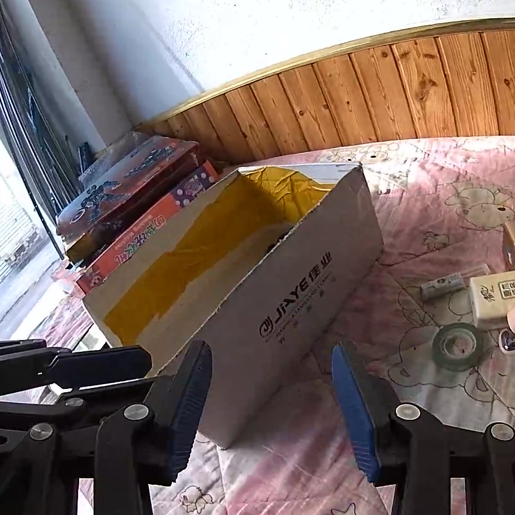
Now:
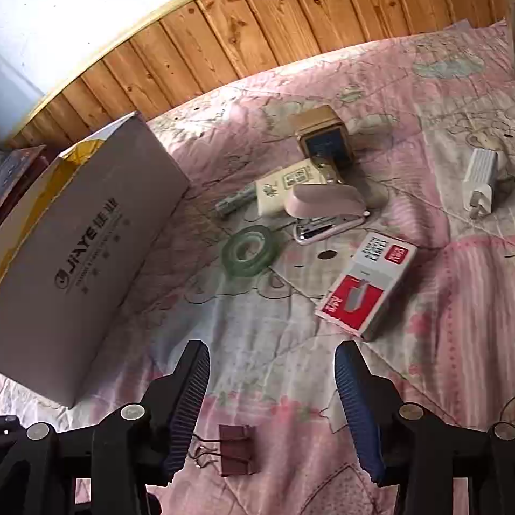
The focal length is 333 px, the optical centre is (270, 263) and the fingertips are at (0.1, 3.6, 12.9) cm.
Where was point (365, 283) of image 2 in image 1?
out of view
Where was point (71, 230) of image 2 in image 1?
[289, 278]
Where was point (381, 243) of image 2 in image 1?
out of view
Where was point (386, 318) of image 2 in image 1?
out of view
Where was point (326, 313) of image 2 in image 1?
out of view
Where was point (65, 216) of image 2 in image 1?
[287, 262]
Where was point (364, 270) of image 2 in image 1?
out of view
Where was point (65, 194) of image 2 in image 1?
[292, 239]
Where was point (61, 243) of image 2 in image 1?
[277, 290]
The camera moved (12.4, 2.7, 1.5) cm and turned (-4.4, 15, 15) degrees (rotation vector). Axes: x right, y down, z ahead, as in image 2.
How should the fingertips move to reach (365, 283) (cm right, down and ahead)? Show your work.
In image 1: out of view, so can't triangulate
Depth by eye ≈ 19.7 cm
Right of the camera ≈ 5.8 cm
Down from the camera ≈ 1.2 cm
From the fingertips = (right, down, depth) − fingertips = (5.8, 1.2, 19.7) − (0.1, 3.6, 12.9) = (5.7, -2.4, 6.8) cm
Between the fingers? no
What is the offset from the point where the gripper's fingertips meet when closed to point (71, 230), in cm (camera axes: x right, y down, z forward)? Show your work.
In image 1: (289, 278)
Lens distortion: too large to triangulate
Depth by eye ≈ 26.2 cm
Right of the camera ≈ -18.1 cm
Down from the camera ≈ -3.0 cm
From the fingertips = (right, down, depth) − fingertips = (-18.1, -3.0, 26.2) − (0.1, 3.6, 12.9) = (-18.2, -6.6, 13.3) cm
Between the fingers? no
